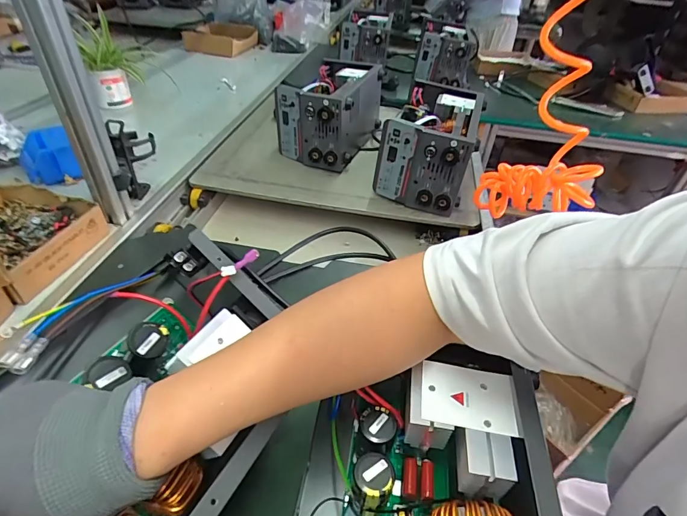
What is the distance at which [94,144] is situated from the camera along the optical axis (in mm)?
596

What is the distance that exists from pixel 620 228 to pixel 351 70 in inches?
34.17

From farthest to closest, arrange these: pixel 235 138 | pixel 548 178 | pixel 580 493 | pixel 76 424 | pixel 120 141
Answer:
pixel 235 138 → pixel 120 141 → pixel 548 178 → pixel 580 493 → pixel 76 424

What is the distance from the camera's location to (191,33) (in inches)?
60.53

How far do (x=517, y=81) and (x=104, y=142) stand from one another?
1.526m

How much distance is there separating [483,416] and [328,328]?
0.139 metres

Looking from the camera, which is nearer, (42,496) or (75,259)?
(42,496)

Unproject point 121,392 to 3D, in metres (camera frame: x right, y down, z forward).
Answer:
(-0.138, 0.083, 0.246)

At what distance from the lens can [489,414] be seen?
11.73 inches

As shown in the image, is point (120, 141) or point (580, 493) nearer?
point (580, 493)

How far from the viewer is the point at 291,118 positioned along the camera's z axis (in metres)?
0.843

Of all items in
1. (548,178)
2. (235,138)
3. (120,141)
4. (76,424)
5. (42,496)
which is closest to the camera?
(42,496)

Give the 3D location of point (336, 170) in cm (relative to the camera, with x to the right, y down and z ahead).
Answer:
(-1.5, -19.3, 87.2)

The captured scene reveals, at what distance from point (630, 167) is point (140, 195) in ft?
5.651

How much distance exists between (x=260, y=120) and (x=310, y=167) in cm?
28.7

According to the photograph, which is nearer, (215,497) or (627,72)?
(215,497)

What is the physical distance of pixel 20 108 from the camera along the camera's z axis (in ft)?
3.383

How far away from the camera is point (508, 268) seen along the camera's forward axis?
0.252 metres

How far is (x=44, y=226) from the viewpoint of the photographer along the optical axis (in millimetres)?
616

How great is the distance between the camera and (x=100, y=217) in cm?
63.0

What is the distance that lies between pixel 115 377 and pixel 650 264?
1.094ft

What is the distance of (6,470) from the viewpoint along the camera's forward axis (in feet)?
0.646

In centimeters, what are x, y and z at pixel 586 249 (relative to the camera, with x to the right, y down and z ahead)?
(14.2, -0.5, 23.0)
